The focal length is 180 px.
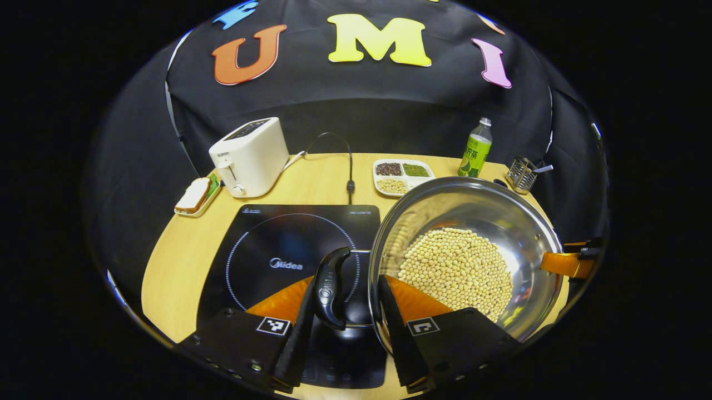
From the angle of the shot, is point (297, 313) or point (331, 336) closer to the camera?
point (297, 313)

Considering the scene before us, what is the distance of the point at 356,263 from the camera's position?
0.719ft

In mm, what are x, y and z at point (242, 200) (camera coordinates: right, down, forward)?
(-274, -5, 378)

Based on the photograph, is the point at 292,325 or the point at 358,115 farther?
the point at 358,115

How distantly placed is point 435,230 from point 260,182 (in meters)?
0.37

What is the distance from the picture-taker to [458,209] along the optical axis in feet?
0.67

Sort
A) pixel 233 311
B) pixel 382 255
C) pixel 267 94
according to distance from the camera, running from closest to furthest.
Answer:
pixel 233 311 < pixel 382 255 < pixel 267 94

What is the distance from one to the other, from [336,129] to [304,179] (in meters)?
0.24

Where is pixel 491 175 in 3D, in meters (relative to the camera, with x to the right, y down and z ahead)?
(0.431, -0.096, 0.429)

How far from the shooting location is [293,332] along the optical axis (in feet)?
0.20

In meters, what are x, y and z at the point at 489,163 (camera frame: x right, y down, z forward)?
(0.494, -0.162, 0.493)

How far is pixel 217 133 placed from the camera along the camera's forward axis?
48.6 centimetres

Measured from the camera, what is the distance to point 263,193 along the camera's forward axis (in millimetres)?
384

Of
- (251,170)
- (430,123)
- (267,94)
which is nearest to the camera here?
(251,170)

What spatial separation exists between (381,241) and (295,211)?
0.20 metres

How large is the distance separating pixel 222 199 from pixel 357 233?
38.0 centimetres

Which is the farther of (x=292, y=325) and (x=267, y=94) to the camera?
(x=267, y=94)

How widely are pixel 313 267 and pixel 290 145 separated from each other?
1.672 feet

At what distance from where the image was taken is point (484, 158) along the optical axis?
1.069 feet

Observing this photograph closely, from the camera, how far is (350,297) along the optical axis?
182mm

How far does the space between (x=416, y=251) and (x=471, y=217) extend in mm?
100

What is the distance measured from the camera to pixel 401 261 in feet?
0.59

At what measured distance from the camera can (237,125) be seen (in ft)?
1.59
